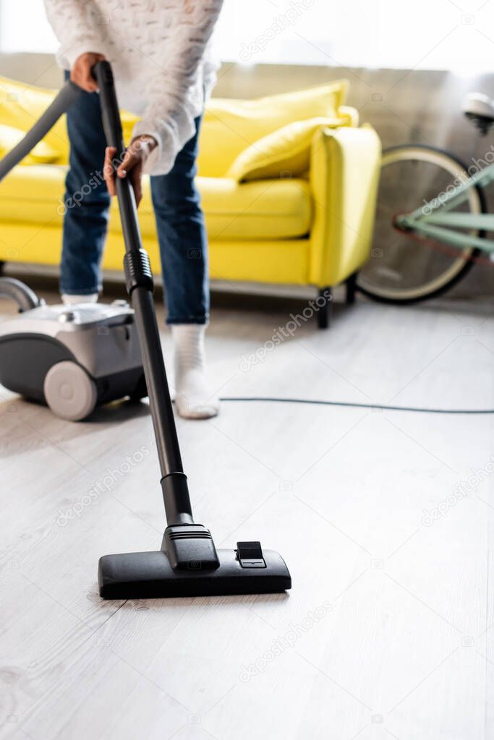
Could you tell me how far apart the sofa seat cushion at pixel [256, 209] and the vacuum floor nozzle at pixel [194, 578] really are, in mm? 1912 mm
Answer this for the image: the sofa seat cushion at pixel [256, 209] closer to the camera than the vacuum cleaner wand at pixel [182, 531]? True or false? false
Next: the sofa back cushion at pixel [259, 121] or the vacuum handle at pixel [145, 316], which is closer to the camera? the vacuum handle
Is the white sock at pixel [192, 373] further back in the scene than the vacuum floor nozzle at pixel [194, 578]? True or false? true
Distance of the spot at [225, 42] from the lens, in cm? 461.8 cm
